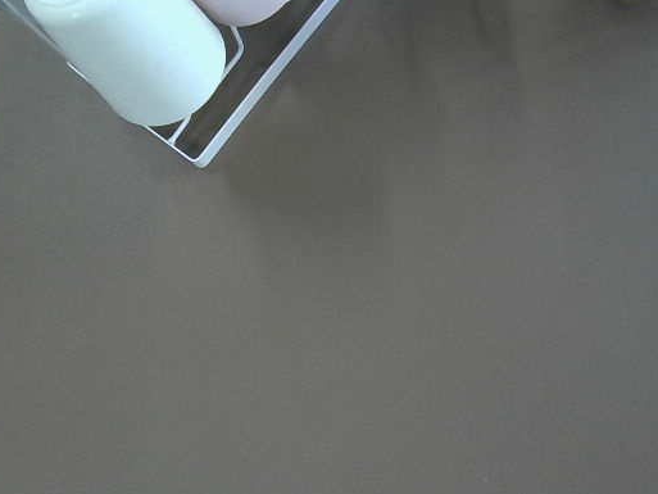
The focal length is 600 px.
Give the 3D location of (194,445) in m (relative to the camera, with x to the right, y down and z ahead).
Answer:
(-0.086, 0.127, 0.382)

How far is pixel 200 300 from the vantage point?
401 millimetres

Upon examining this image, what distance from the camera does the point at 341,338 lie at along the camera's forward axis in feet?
1.246

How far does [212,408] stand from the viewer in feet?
1.263

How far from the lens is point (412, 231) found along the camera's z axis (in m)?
0.385

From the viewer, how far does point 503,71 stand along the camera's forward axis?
1.300ft

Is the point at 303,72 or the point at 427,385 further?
the point at 303,72

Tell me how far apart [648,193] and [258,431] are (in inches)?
11.28

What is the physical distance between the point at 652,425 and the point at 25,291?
0.416m

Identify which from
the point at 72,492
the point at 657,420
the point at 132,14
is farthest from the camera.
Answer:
the point at 72,492

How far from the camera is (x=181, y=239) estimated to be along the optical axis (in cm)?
41.2

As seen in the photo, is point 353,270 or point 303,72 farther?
point 303,72

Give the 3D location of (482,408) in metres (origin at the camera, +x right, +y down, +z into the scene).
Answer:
(0.093, 0.098, 0.357)

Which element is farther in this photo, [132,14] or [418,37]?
[418,37]

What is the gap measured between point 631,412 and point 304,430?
0.196 meters

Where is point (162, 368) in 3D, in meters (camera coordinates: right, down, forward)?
(-0.110, 0.080, 0.396)

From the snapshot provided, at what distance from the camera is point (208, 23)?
1.068 ft

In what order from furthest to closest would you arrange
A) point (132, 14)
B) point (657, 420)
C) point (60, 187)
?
point (60, 187), point (657, 420), point (132, 14)

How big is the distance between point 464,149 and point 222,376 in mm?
217

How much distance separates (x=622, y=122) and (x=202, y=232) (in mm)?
285

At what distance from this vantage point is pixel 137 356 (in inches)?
15.77

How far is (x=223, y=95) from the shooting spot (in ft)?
1.391

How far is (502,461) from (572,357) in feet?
0.247
